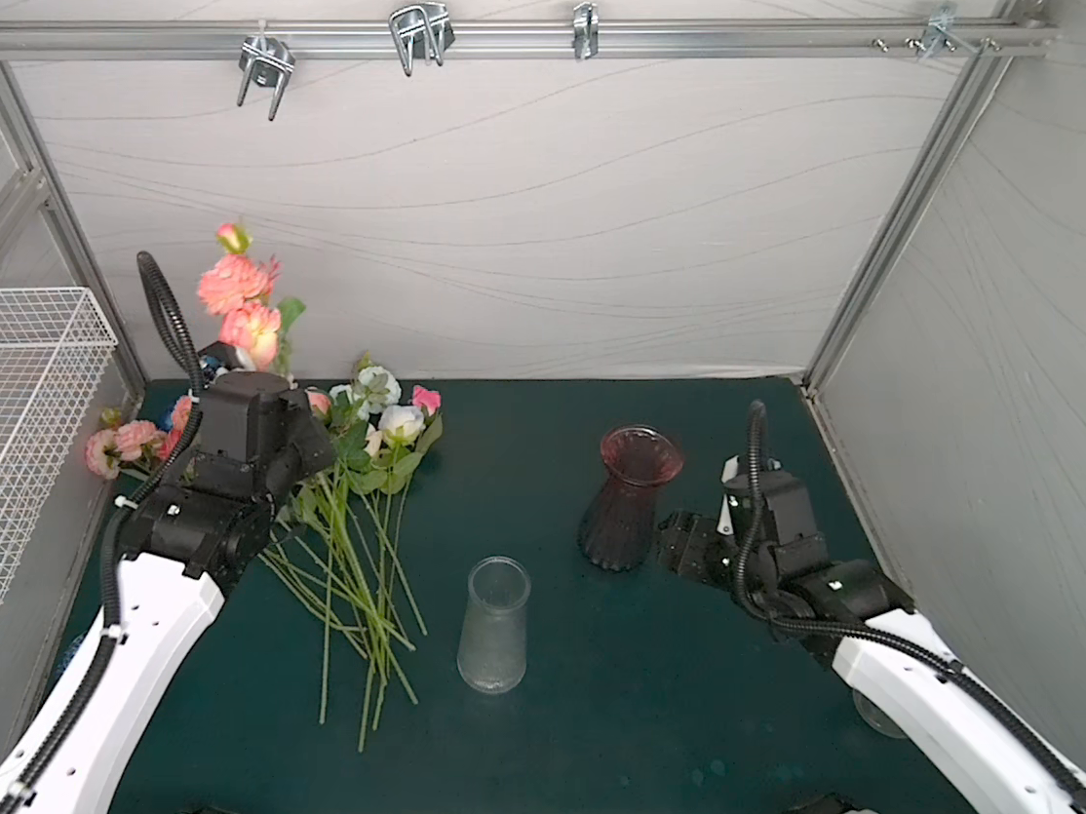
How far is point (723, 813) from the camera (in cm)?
82.1
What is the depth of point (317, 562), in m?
0.977
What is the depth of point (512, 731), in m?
0.873
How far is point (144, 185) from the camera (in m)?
0.998
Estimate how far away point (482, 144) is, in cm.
94.6
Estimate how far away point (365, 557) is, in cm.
99.1
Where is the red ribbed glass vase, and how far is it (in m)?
(620, 539), 0.950 m
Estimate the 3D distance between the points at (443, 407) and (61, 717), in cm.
82.7
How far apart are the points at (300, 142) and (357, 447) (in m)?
0.431
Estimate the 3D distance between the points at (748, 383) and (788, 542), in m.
0.716
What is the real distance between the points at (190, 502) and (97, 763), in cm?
17.6
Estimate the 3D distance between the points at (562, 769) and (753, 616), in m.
0.356
